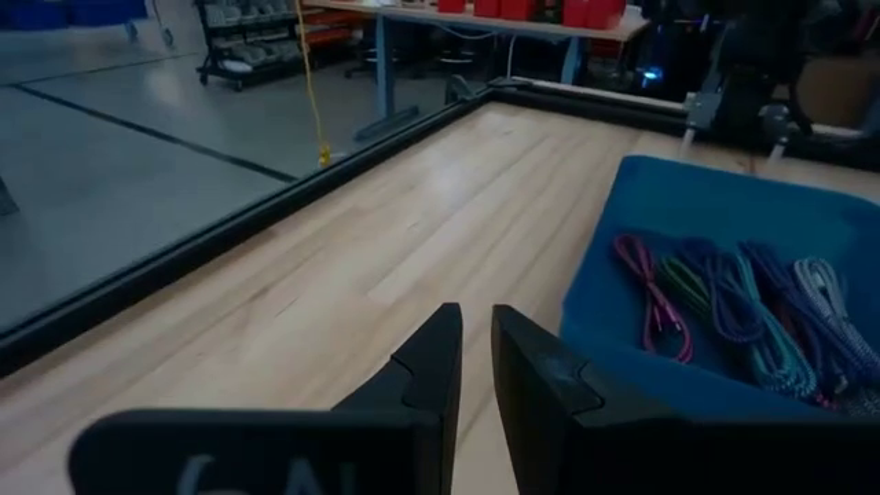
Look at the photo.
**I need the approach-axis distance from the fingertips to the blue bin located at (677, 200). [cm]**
27.6cm

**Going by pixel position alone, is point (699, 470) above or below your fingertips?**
below

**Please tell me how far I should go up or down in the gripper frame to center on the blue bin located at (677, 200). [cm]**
down 3.2cm

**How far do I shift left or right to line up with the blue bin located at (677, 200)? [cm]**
right 18.9cm

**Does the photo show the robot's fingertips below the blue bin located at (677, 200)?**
yes

